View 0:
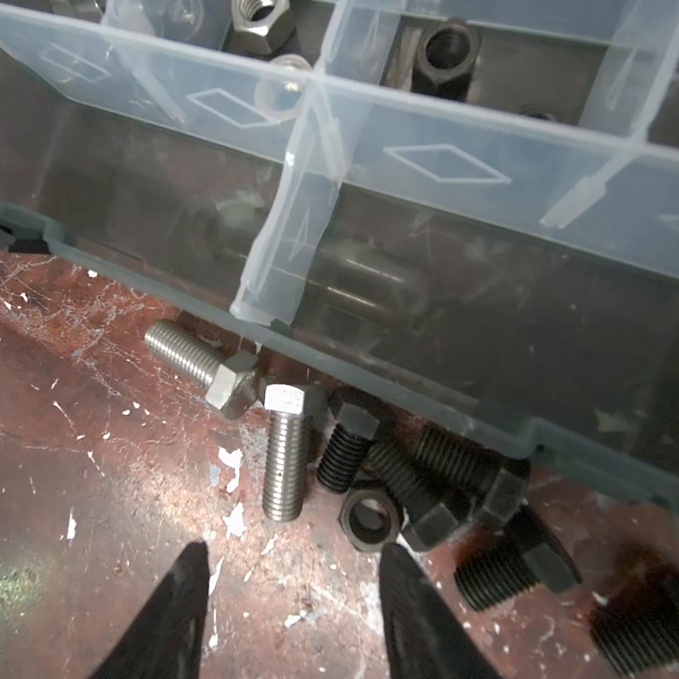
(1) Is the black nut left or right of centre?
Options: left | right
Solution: right
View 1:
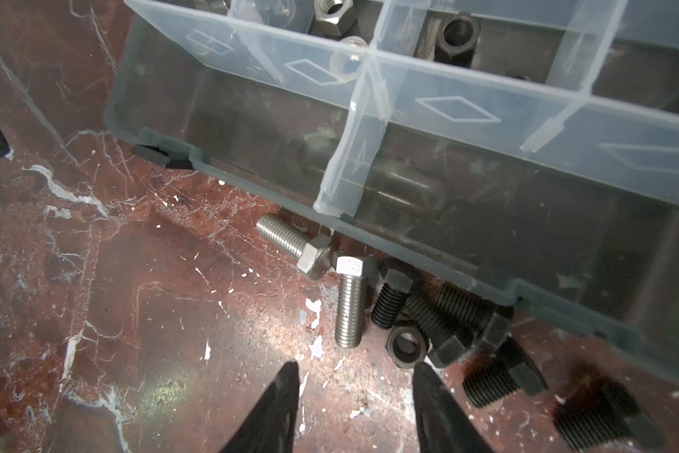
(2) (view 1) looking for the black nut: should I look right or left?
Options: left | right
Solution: right
